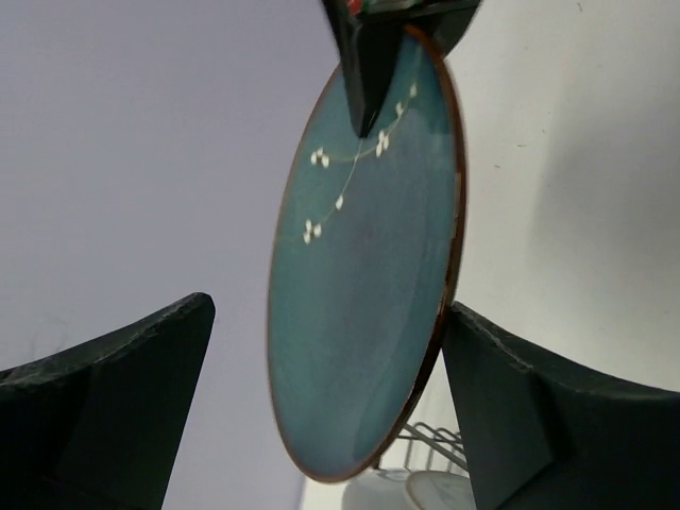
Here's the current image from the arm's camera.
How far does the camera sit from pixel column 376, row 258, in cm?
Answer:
approx. 19.6 centimetres
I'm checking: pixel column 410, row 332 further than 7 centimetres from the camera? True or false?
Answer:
true
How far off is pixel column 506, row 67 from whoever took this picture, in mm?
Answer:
approx. 507 millimetres
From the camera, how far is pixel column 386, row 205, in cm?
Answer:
approx. 19.5 centimetres
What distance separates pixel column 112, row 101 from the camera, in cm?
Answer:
approx. 56.4 centimetres
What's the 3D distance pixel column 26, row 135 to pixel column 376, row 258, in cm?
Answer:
approx. 55.7 centimetres
